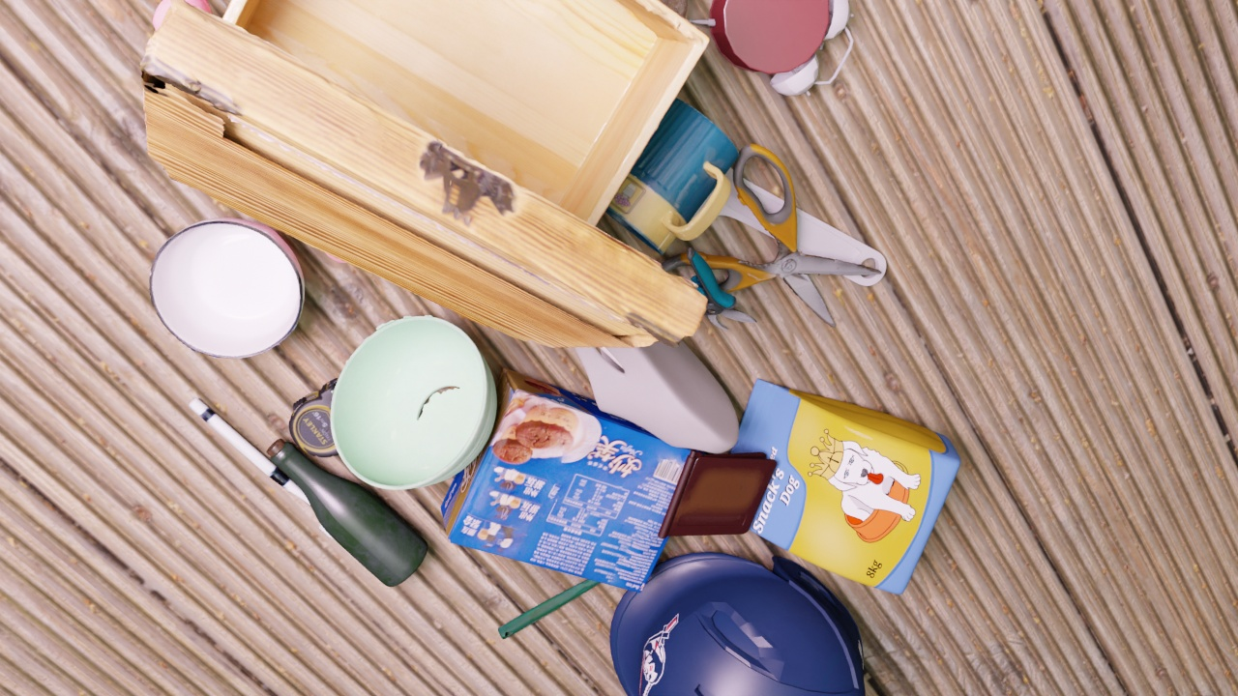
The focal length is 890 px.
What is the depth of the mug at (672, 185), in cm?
73.2
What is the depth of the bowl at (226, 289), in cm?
73.3
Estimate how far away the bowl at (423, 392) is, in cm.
77.7
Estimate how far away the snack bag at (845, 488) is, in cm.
89.6
